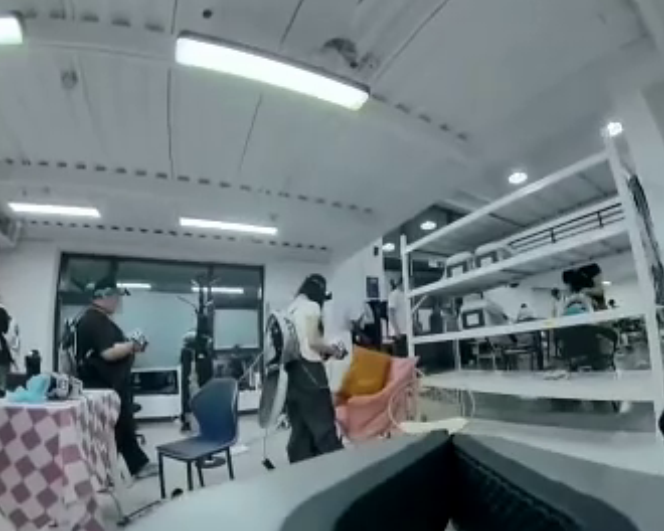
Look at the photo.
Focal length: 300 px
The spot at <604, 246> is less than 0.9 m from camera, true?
no
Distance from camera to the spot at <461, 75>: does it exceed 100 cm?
yes
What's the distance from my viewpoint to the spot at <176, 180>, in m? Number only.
3.695
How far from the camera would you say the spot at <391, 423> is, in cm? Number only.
225.9
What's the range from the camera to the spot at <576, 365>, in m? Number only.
1.759
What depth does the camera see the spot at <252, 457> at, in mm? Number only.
2814
